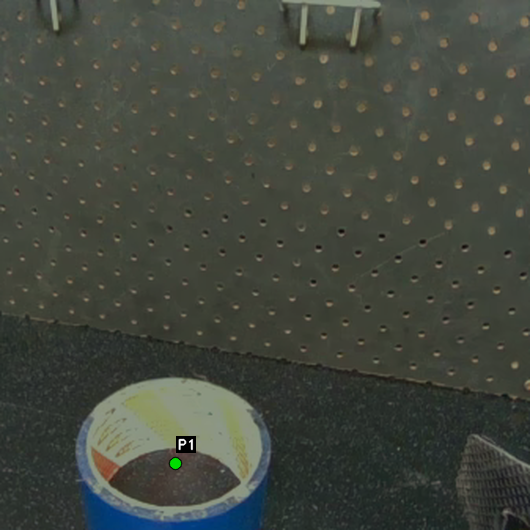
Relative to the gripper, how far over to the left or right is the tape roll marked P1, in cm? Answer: Left: 3.1 centimeters
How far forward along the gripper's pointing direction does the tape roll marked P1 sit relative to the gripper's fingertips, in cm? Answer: Approximately 13.9 centimeters
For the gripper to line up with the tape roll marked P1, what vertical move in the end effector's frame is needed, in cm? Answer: Down: 15.5 centimeters
